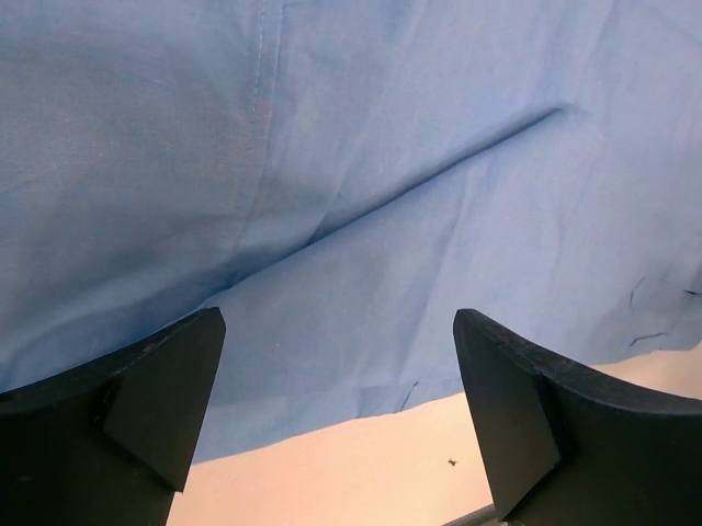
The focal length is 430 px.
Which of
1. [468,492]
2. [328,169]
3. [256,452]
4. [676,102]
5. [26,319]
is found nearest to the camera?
[26,319]

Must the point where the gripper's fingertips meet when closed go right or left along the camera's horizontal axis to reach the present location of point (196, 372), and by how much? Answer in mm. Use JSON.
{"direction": "left", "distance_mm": 41}

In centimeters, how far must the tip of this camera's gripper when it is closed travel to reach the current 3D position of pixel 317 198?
6.2

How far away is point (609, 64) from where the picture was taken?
0.836 ft

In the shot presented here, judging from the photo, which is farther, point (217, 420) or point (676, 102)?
point (676, 102)

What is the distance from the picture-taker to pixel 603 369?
0.397 meters

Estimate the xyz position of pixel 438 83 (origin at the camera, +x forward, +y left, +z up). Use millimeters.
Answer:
(200, -39, 87)

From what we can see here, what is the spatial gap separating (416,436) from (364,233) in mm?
166

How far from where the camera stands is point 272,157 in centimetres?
17.1

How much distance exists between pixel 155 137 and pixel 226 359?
9.6 centimetres

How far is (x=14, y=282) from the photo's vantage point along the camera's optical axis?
0.143 meters

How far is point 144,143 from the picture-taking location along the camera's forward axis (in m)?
0.147

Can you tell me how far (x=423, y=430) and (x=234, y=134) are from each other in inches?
9.16

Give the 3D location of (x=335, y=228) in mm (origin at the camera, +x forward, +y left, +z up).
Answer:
(200, 9, 19)

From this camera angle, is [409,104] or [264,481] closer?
[409,104]

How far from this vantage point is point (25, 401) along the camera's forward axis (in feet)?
0.236

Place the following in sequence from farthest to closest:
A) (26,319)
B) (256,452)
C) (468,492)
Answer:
(468,492) → (256,452) → (26,319)

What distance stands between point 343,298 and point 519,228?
0.397 feet

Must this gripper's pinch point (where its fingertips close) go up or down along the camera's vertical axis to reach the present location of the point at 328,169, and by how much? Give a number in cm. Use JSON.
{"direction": "up", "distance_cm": 5.9}

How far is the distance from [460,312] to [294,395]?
0.108m

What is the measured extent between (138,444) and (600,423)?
0.294 ft

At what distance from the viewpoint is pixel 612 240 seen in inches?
12.61

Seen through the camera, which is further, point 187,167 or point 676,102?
point 676,102

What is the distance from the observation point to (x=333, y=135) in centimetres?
18.1

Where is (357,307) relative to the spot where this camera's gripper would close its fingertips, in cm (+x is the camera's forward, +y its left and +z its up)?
(6.6, -0.7, -0.3)

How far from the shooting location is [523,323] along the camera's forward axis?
298mm

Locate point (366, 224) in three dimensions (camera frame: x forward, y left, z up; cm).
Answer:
(20.4, -0.6, 2.1)
